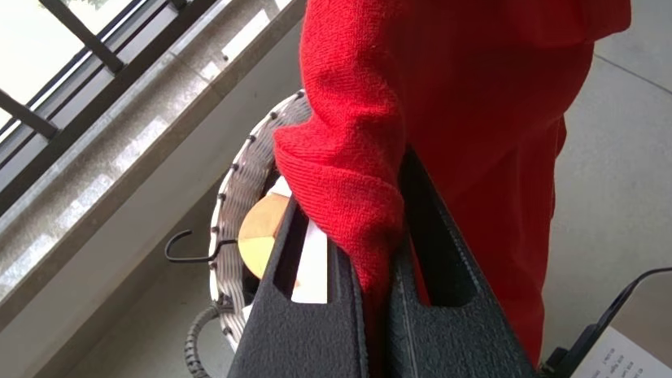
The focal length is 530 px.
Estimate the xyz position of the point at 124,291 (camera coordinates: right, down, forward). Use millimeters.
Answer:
(-371, 179, 914)

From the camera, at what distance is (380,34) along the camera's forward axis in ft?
0.295

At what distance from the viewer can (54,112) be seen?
72.5cm

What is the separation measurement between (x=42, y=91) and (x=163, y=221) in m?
0.279

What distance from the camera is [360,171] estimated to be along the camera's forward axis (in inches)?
3.43

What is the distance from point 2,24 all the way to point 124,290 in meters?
0.482

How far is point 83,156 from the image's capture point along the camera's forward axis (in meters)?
0.759

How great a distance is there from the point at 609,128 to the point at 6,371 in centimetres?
105.3

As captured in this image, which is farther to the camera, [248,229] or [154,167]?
[154,167]

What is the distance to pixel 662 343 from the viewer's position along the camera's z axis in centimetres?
56.0

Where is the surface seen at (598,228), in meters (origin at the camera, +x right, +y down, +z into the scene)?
(0.413, 0.061, 0.851)

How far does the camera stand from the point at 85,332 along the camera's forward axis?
89.9 centimetres

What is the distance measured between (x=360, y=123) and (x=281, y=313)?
0.033m

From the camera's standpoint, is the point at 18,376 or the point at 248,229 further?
the point at 18,376

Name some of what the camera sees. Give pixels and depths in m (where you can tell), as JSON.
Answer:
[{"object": "round laundry basket", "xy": [246, 186], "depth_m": 0.654}, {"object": "red shirt", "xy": [441, 32]}]

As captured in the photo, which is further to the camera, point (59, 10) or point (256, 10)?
point (256, 10)

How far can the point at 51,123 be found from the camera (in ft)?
2.320

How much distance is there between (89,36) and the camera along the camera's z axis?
66.8cm
